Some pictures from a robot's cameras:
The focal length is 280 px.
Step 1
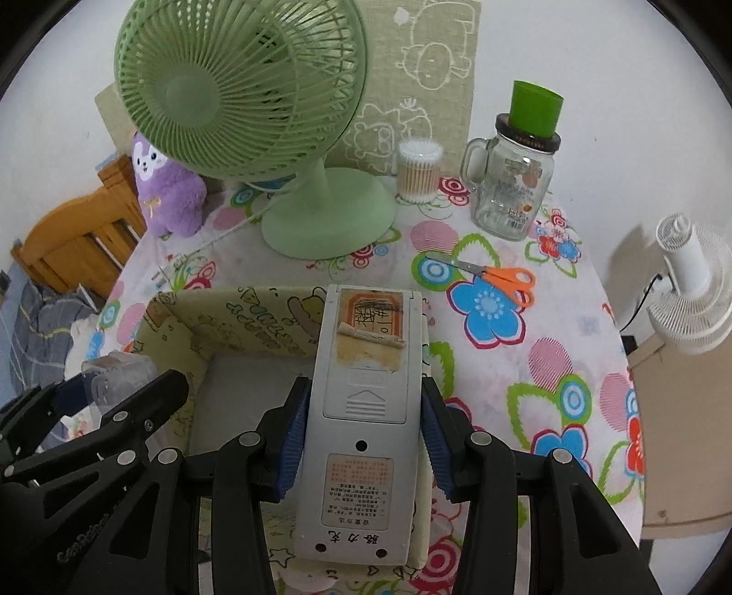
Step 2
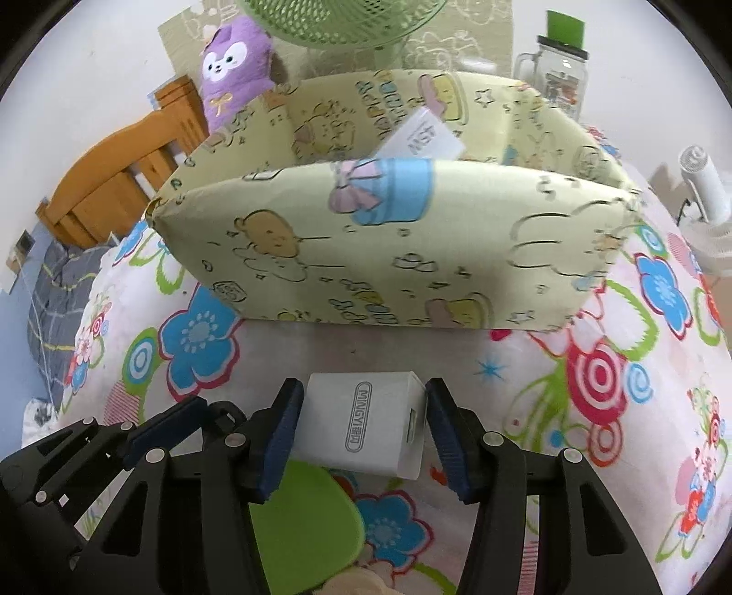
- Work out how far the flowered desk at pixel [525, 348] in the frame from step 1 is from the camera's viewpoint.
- Around 9.4 in.
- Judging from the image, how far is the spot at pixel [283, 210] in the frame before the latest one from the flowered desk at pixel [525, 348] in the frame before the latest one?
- Approximately 12.6 in.
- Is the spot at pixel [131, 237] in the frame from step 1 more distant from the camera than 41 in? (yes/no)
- no
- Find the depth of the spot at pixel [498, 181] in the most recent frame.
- Around 2.5 in.
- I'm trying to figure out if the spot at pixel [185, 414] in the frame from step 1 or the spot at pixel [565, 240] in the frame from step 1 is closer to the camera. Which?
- The spot at pixel [185, 414] in the frame from step 1 is nearer the lens.
